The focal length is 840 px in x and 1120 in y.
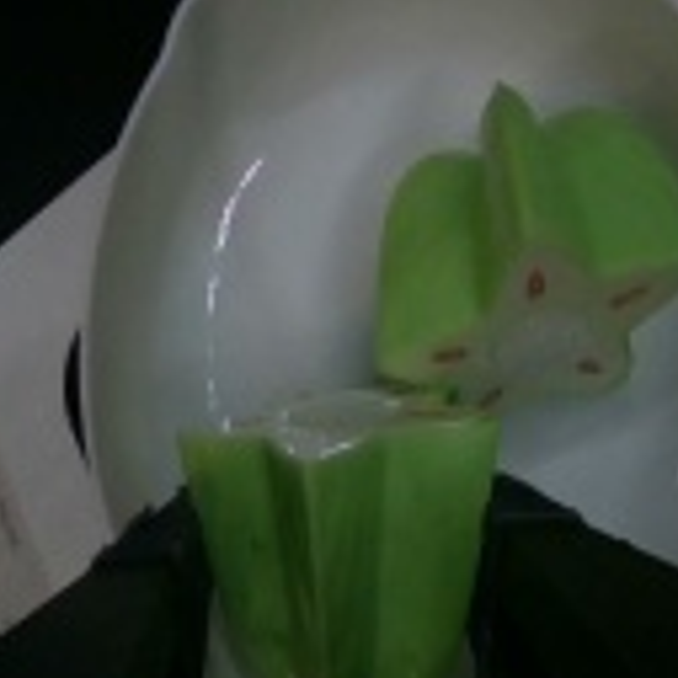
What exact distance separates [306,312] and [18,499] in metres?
0.07

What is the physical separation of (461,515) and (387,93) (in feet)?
0.18

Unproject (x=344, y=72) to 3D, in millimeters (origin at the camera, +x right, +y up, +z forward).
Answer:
(1, 32, 138)

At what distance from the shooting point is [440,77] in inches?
5.40

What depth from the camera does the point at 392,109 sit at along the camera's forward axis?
13.9cm

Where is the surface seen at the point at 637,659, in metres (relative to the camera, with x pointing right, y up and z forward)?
(0.030, -0.024, 0.084)

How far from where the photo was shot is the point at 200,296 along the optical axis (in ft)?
0.46

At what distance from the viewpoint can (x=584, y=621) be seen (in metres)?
0.09

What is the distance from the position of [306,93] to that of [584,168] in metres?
0.04

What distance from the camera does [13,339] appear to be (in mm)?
172

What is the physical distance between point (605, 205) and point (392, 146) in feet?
0.12

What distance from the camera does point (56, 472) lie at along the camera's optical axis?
16.9cm

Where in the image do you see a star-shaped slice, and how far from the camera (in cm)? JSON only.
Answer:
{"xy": [605, 269], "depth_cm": 11.8}

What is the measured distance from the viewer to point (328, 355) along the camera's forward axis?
141 millimetres

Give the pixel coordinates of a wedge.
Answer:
[435, 242]

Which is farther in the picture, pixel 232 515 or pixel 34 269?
pixel 34 269

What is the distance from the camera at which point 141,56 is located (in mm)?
206
